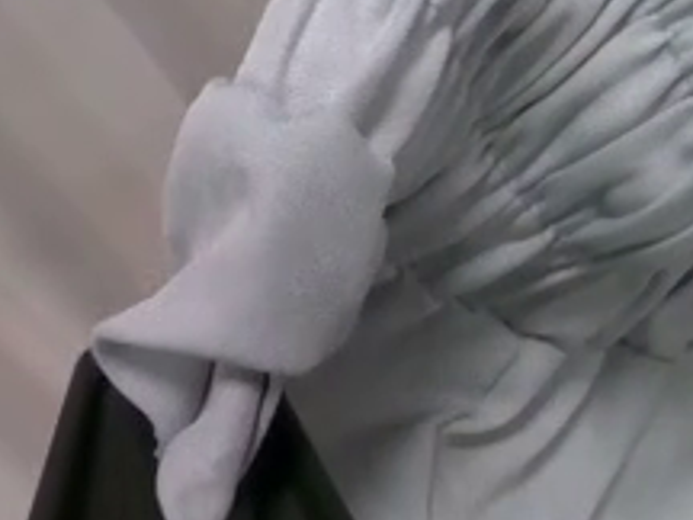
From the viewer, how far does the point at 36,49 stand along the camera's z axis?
36.72 inches

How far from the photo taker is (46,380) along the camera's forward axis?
3.359ft

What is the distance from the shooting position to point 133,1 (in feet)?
3.183

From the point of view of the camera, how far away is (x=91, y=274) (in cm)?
102.5

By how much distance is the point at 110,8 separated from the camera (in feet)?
3.150

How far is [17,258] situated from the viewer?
3.204ft

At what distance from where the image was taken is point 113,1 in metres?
0.959
